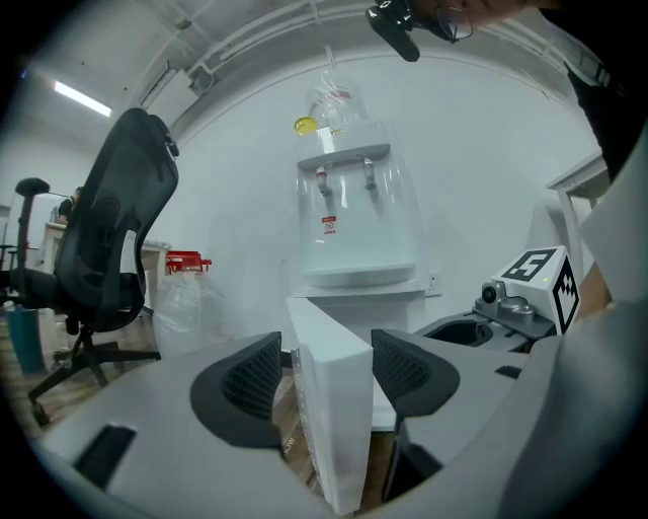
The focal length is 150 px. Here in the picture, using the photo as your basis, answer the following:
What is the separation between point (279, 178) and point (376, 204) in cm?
61.4

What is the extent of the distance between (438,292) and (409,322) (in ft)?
0.976

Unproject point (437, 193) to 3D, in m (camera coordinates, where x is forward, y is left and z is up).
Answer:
(0.518, -0.468, 0.271)

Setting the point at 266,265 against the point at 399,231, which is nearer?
the point at 399,231

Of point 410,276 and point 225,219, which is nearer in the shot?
point 410,276

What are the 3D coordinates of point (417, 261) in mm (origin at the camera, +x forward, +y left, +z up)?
(276, -185, -5)

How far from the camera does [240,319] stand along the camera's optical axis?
2.456ft

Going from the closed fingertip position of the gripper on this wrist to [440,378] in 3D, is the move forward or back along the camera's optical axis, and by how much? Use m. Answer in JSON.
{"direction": "back", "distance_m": 0.074}

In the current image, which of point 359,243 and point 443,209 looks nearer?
point 359,243

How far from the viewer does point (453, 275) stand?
479mm

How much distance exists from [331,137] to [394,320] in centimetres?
49.0

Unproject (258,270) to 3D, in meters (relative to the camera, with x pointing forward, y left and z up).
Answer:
(0.731, 0.331, -0.059)

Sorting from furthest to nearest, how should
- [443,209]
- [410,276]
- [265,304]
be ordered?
[265,304]
[443,209]
[410,276]

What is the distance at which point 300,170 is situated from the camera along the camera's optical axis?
369mm

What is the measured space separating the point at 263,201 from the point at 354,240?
24.78 inches

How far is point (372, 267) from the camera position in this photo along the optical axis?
10.82 inches

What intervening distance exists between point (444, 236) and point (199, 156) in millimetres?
1979

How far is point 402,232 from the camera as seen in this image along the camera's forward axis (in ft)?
1.009

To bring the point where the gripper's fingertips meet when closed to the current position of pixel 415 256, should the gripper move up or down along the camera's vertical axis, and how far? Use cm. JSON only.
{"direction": "up", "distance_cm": 5.6}

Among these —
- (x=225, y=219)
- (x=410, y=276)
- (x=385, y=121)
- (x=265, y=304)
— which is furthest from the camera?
(x=225, y=219)

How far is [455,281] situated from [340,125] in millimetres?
655

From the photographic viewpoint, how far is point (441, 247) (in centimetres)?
50.1

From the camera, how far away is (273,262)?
708mm

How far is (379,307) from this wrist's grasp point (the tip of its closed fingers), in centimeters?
25.8

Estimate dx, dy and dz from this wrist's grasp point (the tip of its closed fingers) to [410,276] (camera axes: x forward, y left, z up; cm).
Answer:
(16.5, -16.0, 1.9)

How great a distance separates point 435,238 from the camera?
51.0 cm

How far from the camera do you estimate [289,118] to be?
776mm
